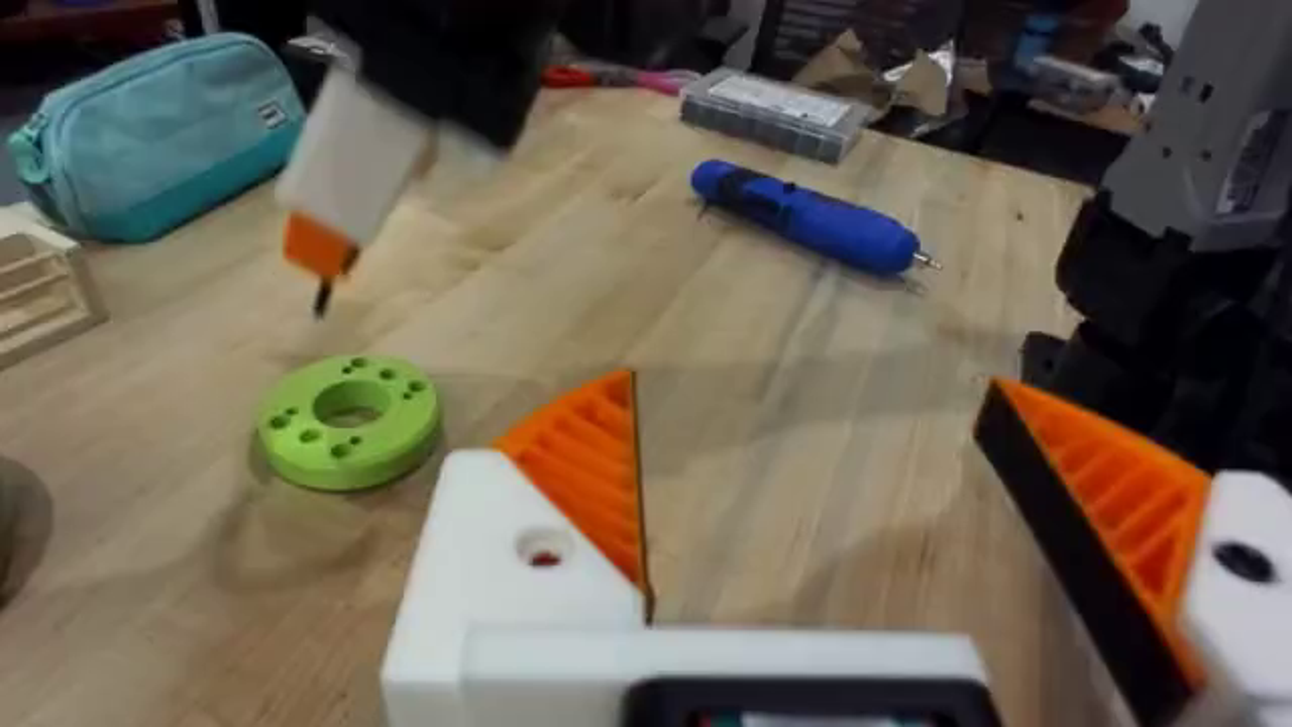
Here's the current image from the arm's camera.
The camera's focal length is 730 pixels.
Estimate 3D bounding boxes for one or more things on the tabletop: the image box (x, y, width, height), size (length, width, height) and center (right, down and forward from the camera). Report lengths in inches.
- green plastic ring: [256, 355, 184, 136]; [3.3, 3.3, 0.9]; [-6.0, 1.3, 14.9] in

